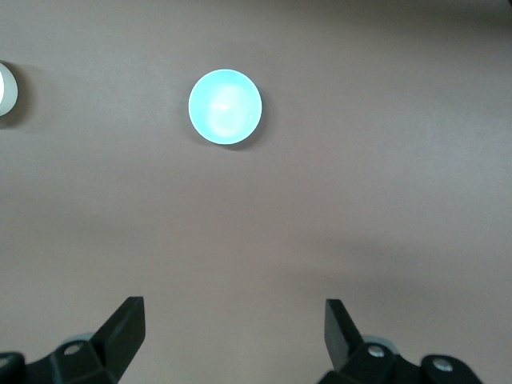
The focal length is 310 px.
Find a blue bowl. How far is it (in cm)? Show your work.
Location: (225, 106)
Edges: (188, 107), (262, 107)
Apparent size = 262 - 188 = 74 px
True size ≈ 12.2 cm
Depth = focal length × true size / apparent size = 310 × 12.2 / 74 = 51.1 cm
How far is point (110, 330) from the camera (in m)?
0.118
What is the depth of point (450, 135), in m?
0.539
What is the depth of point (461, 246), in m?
0.560
